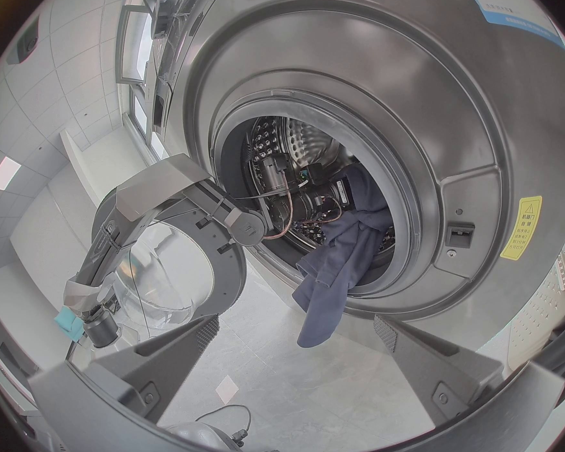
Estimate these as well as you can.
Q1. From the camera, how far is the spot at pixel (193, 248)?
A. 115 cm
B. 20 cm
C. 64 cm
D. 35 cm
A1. D.

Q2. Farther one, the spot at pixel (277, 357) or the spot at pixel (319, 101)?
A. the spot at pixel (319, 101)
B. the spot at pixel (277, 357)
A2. B.

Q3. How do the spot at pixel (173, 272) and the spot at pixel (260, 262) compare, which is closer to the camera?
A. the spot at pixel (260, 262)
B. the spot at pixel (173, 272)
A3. B.

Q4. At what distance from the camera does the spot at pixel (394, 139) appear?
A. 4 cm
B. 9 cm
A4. B.

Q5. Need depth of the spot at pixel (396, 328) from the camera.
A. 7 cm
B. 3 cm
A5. A.

